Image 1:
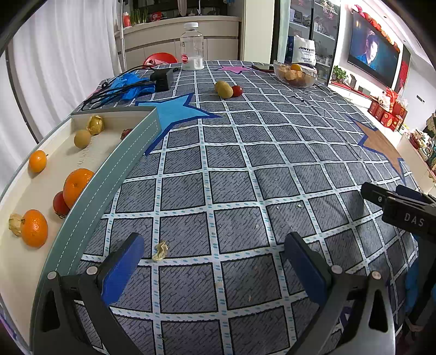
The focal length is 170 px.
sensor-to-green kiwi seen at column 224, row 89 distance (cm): 24.8
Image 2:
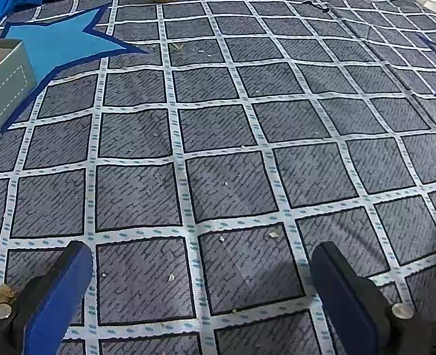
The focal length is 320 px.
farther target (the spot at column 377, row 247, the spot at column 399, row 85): spot at column 399, row 85
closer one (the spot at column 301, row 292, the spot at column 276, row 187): spot at column 301, row 292
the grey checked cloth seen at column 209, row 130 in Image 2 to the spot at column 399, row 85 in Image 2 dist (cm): 15.9
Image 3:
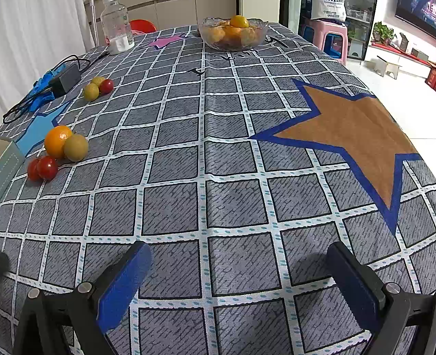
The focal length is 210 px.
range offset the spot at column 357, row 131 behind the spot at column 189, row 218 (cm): 3.3
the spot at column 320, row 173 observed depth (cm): 13.9
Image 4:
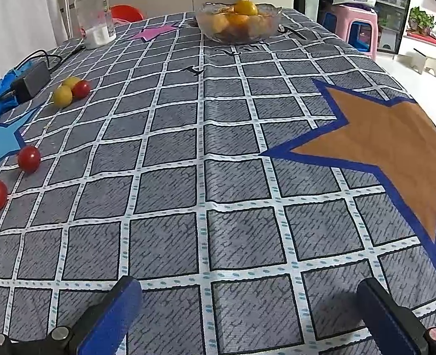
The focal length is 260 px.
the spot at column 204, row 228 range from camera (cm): 13.1
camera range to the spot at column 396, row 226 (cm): 11.8
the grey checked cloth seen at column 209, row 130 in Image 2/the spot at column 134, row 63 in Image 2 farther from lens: spot at column 134, row 63 in Image 2
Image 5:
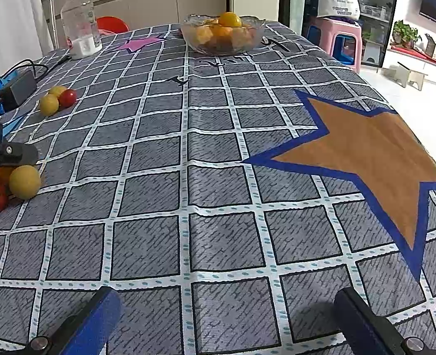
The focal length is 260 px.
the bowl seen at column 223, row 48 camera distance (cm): 32.9
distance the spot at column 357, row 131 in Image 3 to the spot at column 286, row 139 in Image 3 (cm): 7.4
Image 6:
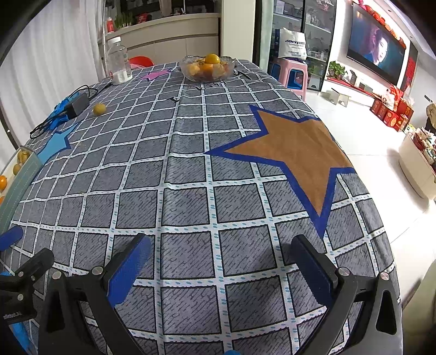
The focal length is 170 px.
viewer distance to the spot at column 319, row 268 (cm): 6.8
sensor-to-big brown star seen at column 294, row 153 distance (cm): 16.5
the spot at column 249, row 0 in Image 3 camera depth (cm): 102.4
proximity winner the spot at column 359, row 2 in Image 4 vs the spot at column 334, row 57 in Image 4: spot at column 334, row 57 in Image 4
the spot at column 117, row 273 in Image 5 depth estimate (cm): 11.7
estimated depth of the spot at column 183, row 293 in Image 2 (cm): 11.3
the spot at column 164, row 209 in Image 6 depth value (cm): 12.8
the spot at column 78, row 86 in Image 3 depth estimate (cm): 31.4
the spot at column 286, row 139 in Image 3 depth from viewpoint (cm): 16.4
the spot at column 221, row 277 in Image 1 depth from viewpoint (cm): 9.7
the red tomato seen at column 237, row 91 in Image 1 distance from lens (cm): 25.9
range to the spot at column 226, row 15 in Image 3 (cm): 119.5
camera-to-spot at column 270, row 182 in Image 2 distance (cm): 14.7
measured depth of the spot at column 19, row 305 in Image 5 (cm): 10.0
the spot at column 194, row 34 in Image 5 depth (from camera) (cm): 32.4
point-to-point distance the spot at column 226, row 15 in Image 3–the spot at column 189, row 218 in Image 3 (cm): 160.0
